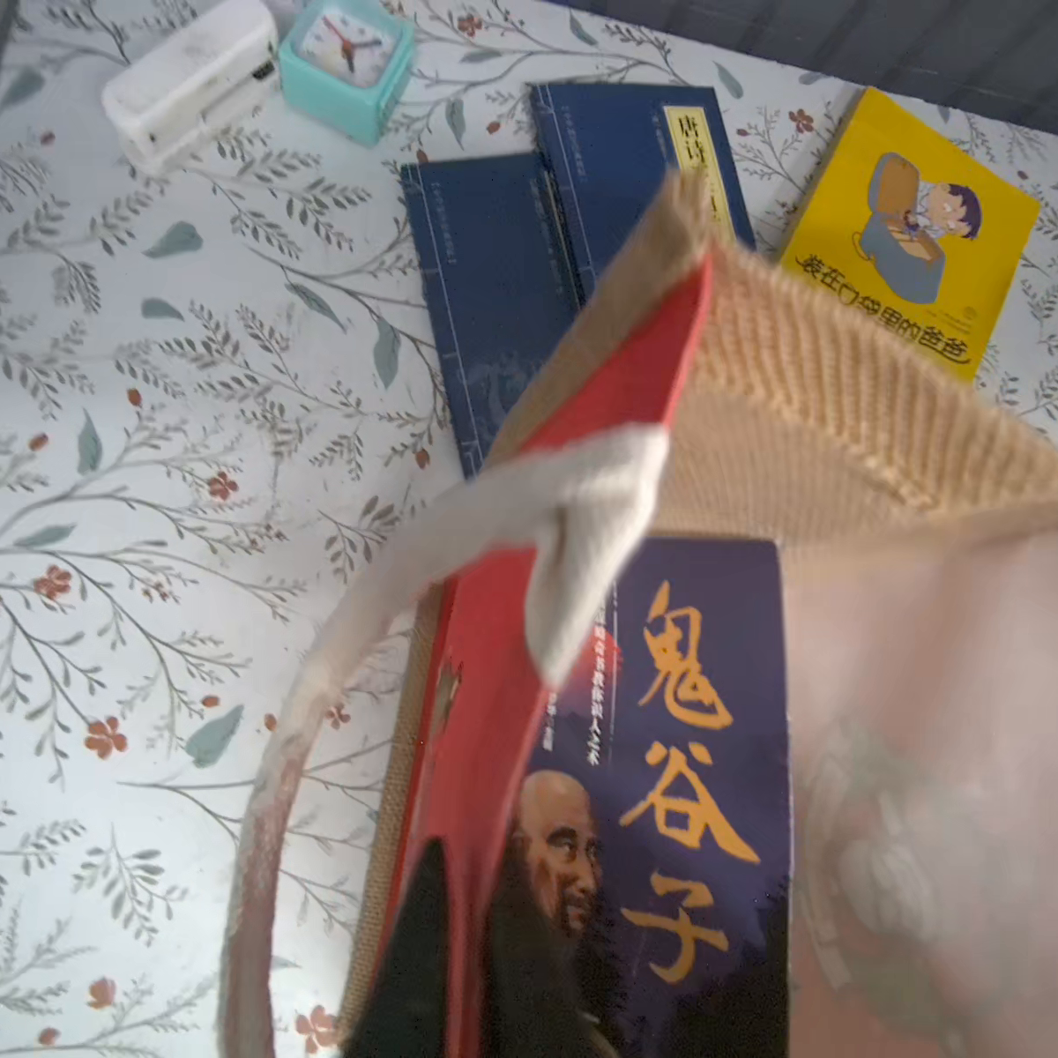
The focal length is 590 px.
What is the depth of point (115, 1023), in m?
0.267
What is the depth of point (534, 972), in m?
0.067
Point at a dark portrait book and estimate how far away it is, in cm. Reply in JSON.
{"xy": [619, 134], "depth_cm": 36.6}
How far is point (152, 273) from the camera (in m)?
0.326
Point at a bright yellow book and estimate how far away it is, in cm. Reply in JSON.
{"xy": [913, 229], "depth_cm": 39.2}
